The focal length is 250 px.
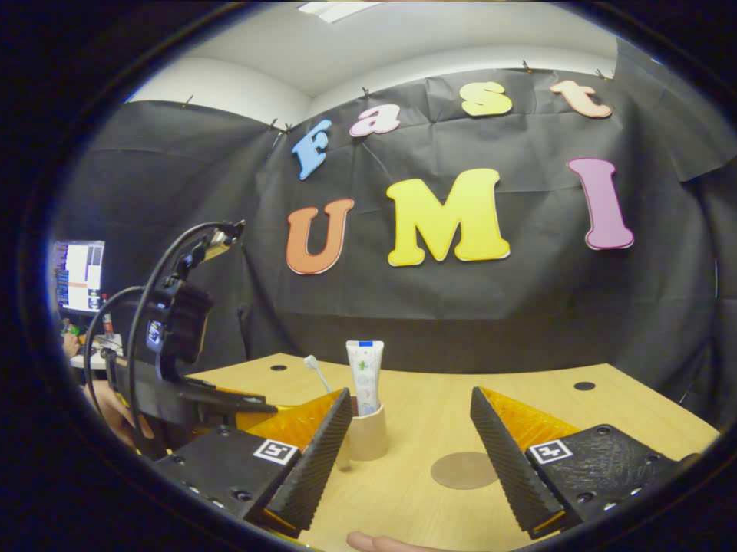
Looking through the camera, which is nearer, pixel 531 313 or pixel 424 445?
pixel 424 445

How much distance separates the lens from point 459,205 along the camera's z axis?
2.158ft

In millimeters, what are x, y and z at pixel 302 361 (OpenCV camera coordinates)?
(-252, 343, 820)

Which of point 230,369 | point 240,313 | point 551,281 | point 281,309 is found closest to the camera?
point 551,281

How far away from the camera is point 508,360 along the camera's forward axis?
539 millimetres

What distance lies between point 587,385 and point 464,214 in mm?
616

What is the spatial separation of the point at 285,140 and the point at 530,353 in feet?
5.70

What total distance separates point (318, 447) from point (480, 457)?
30.9 centimetres

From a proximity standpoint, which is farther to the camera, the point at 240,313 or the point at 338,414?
the point at 240,313

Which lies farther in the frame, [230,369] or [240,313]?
[240,313]

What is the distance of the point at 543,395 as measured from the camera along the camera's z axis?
358mm

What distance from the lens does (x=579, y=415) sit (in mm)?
238

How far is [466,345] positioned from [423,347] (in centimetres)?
12.5

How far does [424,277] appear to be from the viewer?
68.6 cm

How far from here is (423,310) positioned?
0.67 m

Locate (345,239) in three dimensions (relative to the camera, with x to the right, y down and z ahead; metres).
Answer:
(-0.086, -0.146, 0.867)

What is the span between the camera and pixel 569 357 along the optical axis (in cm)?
44.5

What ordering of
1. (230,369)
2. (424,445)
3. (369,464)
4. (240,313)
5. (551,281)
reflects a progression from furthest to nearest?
(240,313) → (230,369) → (551,281) → (424,445) → (369,464)

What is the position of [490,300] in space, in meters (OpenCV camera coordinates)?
(0.312, 0.071, 0.572)

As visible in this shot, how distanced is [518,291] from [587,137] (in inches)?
25.30

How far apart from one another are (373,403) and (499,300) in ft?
1.45

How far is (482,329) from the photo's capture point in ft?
1.89

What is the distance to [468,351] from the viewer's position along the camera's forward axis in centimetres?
59.7
